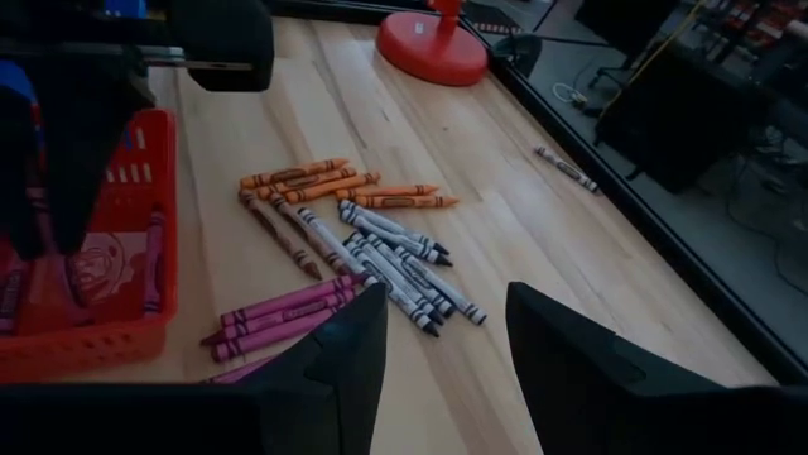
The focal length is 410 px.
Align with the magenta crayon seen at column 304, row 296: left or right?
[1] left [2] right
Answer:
[1] left
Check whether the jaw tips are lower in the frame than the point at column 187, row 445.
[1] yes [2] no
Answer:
[2] no
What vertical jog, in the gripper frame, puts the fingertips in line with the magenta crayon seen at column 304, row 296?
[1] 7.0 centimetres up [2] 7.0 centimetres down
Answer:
[2] 7.0 centimetres down
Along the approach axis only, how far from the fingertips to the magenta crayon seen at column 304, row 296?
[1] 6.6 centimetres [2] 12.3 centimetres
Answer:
[2] 12.3 centimetres
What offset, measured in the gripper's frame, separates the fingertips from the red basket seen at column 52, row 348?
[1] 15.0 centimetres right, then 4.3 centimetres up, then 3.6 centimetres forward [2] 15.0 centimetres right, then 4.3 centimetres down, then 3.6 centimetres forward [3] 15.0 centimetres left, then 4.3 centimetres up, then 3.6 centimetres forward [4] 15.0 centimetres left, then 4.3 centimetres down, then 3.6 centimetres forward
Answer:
[4] 15.0 centimetres left, then 4.3 centimetres down, then 3.6 centimetres forward
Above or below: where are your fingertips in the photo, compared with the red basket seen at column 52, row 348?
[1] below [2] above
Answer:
[2] above
